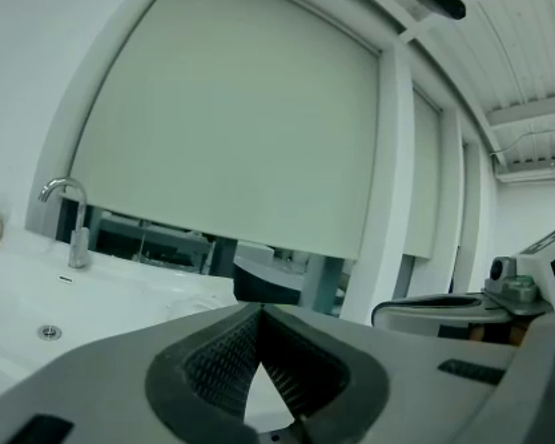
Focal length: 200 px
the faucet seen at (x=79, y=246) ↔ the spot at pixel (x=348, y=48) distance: 70.8 inches
